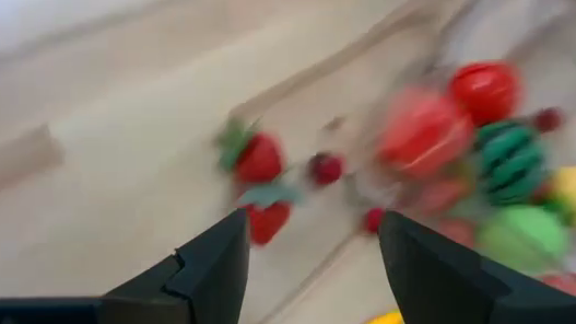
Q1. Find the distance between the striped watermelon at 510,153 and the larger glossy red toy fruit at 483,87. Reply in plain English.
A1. The distance separating the striped watermelon at 510,153 and the larger glossy red toy fruit at 483,87 is roughly 5.4 centimeters.

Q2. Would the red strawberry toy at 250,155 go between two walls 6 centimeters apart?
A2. yep

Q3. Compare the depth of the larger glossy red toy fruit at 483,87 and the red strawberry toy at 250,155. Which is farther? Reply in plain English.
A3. Measured from the camera, the farther of the larger glossy red toy fruit at 483,87 and the red strawberry toy at 250,155 is the larger glossy red toy fruit.

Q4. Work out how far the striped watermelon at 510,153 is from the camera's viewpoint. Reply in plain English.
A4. The range from the camera to the striped watermelon at 510,153 is 24.3 centimeters.

